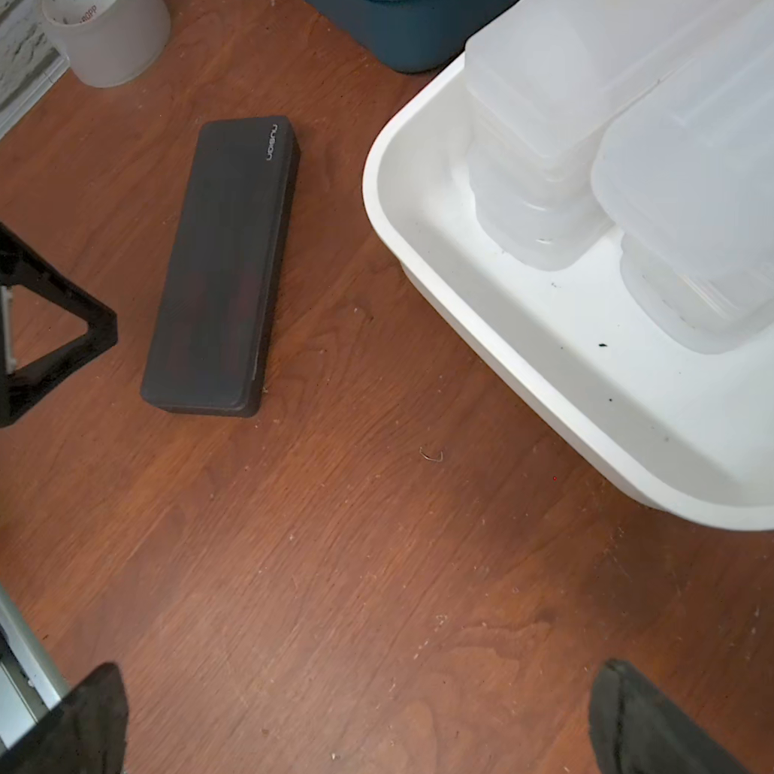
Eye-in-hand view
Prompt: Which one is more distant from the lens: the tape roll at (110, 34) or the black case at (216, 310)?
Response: The farther one is the tape roll.

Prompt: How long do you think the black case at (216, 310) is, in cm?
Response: About 19.8 cm.

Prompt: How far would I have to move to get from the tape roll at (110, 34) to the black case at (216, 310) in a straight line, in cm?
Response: approx 24.8 cm

